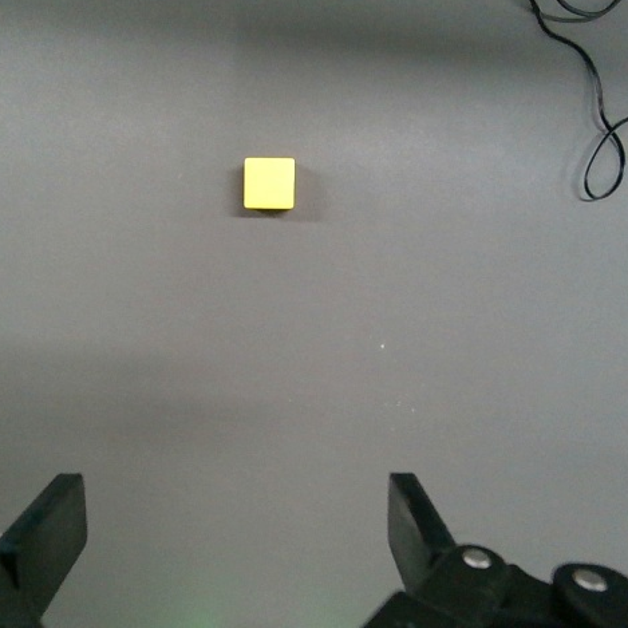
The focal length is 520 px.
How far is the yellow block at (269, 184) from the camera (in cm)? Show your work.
Actual size ≈ 5.0 cm
Endpoints: (269, 158), (269, 209)
Size in the image = 209 − 158 = 51 px
Distance = focal length × actual size ÷ size in the image = 520 × 5.0 ÷ 51 = 51.0 cm
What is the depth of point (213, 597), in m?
0.668
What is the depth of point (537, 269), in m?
0.574
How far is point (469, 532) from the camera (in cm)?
63.6
